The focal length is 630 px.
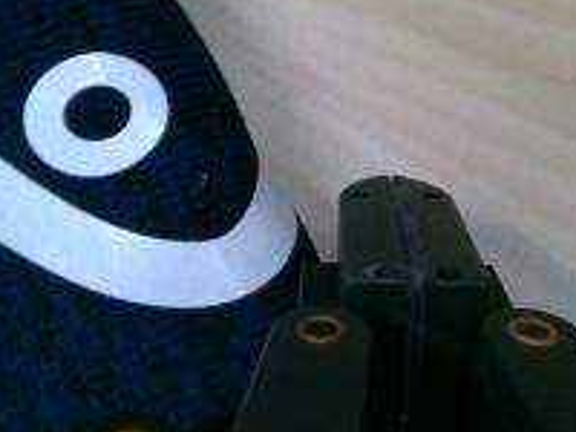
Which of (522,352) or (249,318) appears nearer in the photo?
(522,352)

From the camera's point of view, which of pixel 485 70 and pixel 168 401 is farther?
pixel 485 70

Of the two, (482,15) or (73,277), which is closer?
(73,277)

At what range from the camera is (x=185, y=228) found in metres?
0.110

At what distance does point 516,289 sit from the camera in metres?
0.118

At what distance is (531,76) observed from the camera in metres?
0.130

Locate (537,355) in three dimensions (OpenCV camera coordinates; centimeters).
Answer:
(2.8, 1.5, 6.9)

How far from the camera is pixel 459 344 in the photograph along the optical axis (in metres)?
0.081

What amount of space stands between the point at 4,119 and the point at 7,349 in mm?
45

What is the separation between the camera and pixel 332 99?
0.457 ft

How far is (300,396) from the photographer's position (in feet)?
0.211

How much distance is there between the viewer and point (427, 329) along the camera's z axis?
0.265 ft

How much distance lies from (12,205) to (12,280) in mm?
14

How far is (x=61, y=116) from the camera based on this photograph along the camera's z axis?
0.395 feet

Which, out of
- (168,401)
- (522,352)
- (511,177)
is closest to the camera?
(522,352)

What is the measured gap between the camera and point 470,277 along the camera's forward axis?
8.0 centimetres

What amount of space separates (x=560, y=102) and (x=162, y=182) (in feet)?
0.271

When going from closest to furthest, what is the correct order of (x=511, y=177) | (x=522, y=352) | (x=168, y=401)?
(x=522, y=352), (x=168, y=401), (x=511, y=177)

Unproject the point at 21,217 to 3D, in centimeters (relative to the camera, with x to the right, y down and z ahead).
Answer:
(-4.6, 0.0, 11.2)

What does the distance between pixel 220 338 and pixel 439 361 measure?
1.40 inches

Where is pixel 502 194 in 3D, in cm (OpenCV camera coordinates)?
(4.3, -0.4, 12.4)

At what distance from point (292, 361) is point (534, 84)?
9.0 centimetres
